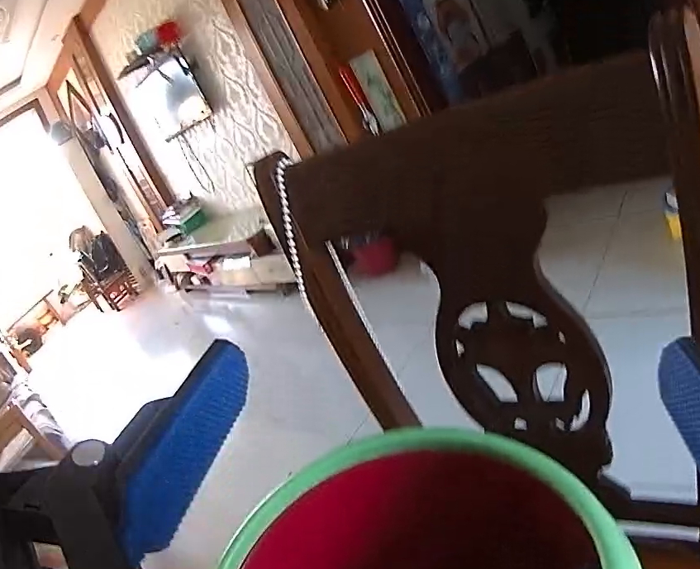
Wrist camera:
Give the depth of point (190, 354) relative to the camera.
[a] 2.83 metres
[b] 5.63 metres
[a]

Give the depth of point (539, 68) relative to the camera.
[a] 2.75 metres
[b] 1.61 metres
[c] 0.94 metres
[a]

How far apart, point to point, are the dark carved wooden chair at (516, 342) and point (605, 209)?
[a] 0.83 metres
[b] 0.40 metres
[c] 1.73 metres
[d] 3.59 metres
[c]

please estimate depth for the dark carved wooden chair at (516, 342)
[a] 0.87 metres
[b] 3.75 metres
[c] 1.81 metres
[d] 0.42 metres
[d]

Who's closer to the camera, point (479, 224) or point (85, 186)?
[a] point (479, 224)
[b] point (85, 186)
[a]

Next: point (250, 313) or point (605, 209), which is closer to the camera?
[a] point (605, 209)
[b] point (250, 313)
[a]

